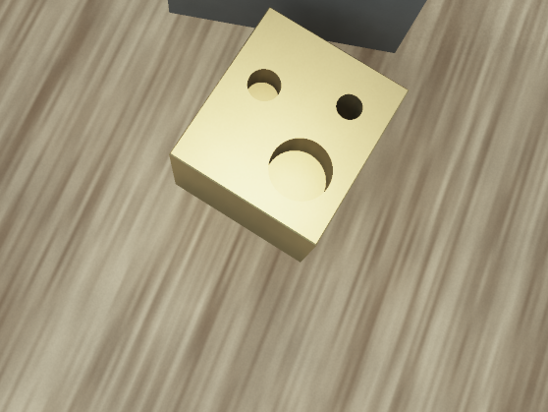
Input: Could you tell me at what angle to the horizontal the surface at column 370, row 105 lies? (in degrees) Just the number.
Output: 0
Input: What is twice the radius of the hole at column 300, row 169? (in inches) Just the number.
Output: 1
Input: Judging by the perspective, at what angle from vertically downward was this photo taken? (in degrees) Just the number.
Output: 11
